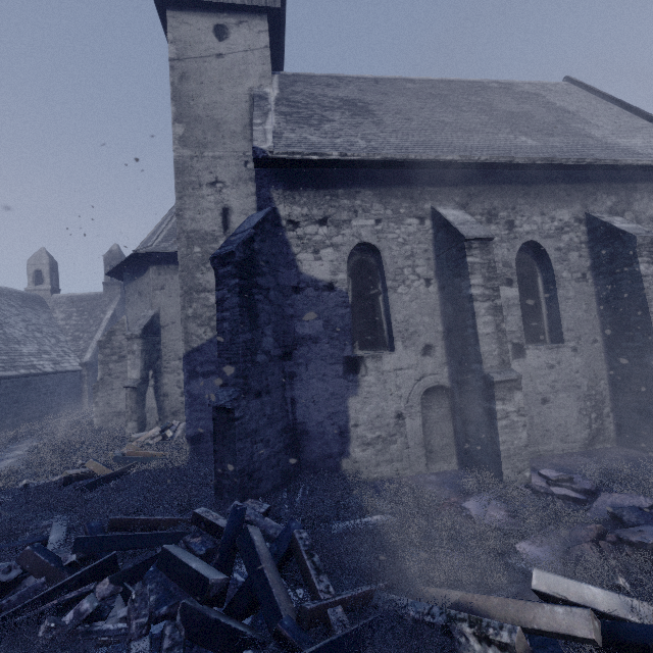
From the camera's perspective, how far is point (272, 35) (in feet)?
36.8

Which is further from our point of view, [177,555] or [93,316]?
[93,316]

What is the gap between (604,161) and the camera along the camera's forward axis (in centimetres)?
820

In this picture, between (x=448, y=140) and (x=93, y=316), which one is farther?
(x=93, y=316)

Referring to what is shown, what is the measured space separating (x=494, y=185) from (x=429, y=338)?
4.31 m

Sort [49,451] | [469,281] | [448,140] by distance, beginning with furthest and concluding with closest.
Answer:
[49,451], [448,140], [469,281]

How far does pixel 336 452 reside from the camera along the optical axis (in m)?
7.18

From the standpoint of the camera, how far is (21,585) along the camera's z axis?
4.06 m

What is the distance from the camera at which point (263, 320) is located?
6656 millimetres

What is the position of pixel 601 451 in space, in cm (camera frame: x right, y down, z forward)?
(665, 302, 789)

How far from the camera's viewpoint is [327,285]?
744 centimetres

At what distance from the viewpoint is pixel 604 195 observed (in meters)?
8.72

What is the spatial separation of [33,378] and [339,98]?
19663mm

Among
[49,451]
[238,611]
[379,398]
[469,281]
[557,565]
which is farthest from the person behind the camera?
[49,451]

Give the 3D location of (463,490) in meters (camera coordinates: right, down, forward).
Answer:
(2.72, 3.25, 6.48)

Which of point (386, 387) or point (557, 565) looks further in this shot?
point (386, 387)

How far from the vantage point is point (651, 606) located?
296cm

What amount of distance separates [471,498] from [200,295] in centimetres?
816

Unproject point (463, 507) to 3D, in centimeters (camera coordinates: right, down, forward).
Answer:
(236, 312, 562)

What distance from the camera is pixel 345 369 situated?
7352 mm

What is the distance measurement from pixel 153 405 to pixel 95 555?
8.39 m

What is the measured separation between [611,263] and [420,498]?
7.37 metres

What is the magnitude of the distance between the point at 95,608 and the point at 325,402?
15.2 ft
